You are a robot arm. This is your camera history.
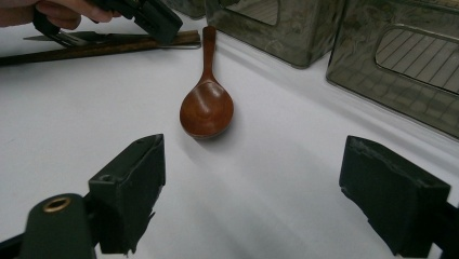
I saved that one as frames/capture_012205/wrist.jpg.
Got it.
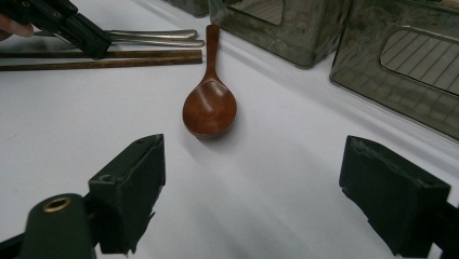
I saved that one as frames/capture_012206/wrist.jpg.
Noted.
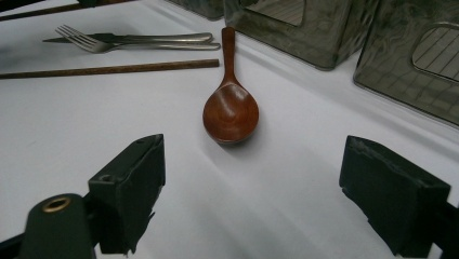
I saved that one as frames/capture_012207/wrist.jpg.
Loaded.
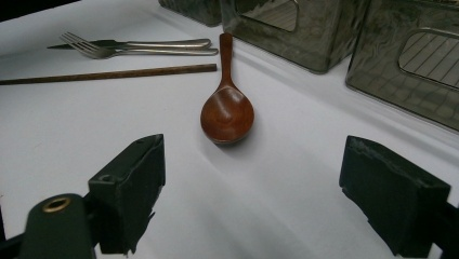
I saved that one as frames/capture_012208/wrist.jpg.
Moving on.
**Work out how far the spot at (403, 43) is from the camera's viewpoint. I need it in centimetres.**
15.9

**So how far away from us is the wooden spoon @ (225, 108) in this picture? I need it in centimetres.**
18.6

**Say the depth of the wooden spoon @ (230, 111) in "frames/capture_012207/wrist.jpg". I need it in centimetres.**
17.6

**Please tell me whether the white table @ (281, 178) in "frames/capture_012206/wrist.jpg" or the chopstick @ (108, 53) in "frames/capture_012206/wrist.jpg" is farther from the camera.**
chopstick

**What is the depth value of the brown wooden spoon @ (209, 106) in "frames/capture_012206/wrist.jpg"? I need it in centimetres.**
18.2

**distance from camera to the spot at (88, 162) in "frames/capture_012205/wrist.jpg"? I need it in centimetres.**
16.8

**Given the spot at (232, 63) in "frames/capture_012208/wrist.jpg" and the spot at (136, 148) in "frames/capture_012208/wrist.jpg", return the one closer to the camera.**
spot at (136, 148) in "frames/capture_012208/wrist.jpg"

